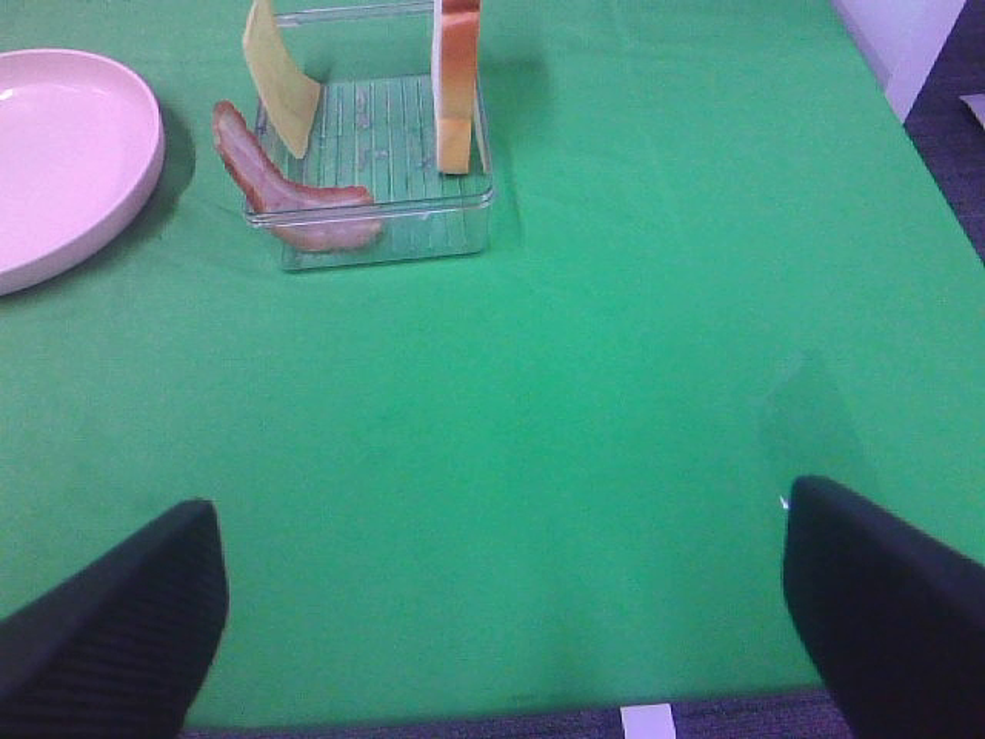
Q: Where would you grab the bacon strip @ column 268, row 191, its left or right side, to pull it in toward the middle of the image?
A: right
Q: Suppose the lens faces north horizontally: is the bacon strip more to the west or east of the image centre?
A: west
